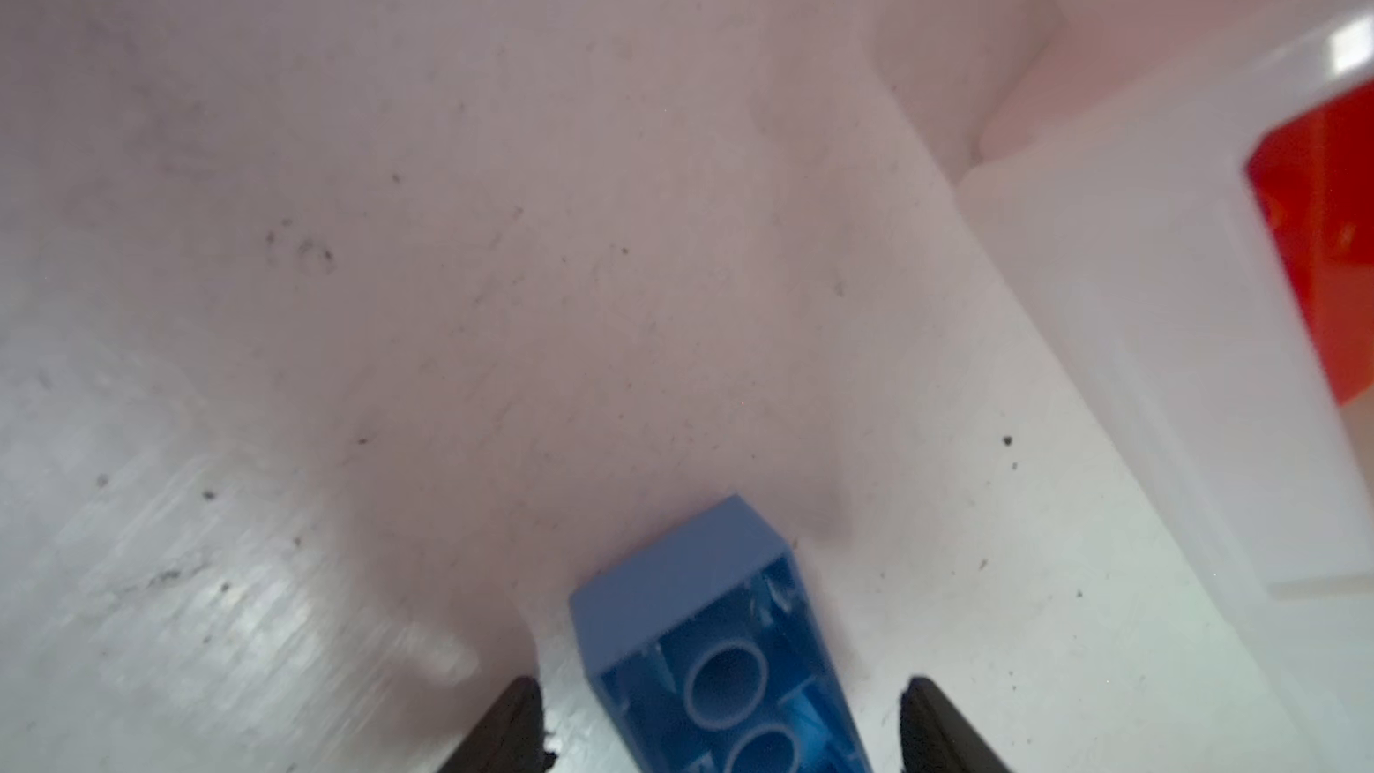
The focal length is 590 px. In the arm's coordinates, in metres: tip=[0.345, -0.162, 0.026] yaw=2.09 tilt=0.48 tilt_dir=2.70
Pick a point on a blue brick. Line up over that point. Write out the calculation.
Blue brick: pixel (695, 625)
Going straight down, the gripper lands at: (716, 721)
Error right in the picture ≈ -0.005 m
Error up in the picture ≈ 0.020 m
Picture right, in the arm's axes = (cos(yaw), sin(yaw)) = (cos(2.09), sin(2.09)) = (-0.496, 0.868)
Picture up, in the arm's axes = (-sin(yaw), cos(yaw)) = (-0.868, -0.496)
Move = error right * picture right + error up * picture up = -0.005 * (-0.496, 0.868) + 0.020 * (-0.868, -0.496) = (-0.015, -0.014) m
New position = tip + move = (0.345, -0.162) + (-0.015, -0.014) = (0.330, -0.176) m
Distance to move = sqrt((-0.015)^2 + (-0.014)^2) = 0.021 m
Lined up already (within 0.02 m)? 0.021 >= 0.02, so no
